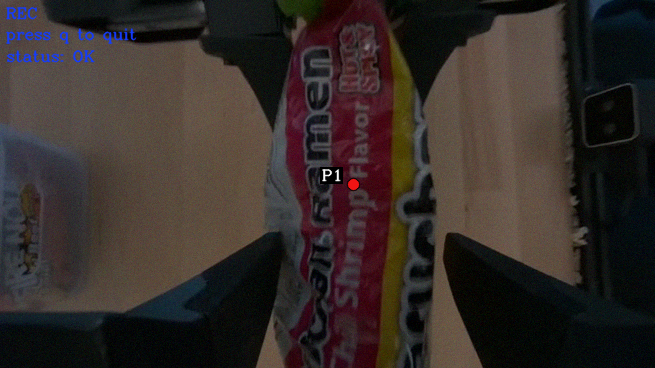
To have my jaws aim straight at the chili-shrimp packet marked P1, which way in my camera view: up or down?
Head up to aim at the chili-shrimp packet marked P1.

